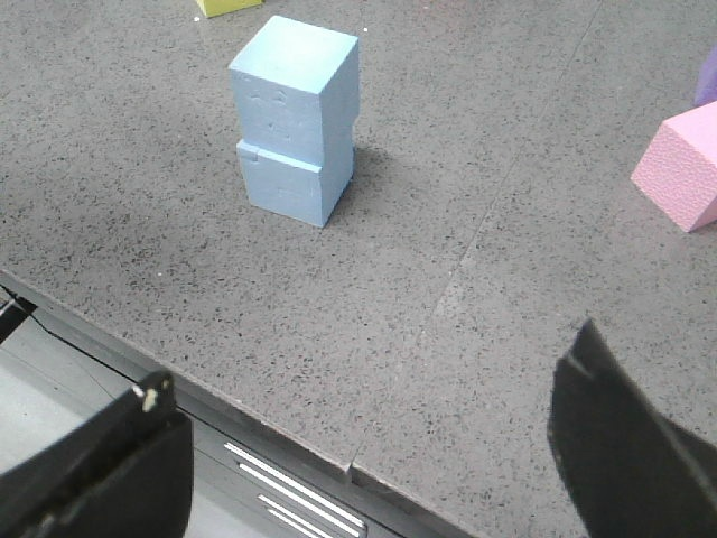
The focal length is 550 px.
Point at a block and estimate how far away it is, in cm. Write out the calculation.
Location: (676, 173)
Edges: (674, 117), (674, 221)
Span in pixels = 221 − 117 = 104 px
Real span ≈ 7.5 cm
Depth = focal length × real span / span in pixels = 550 × 7.5 / 104 = 39.7 cm
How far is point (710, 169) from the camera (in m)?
0.365
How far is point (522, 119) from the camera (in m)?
0.472
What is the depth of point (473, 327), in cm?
35.8
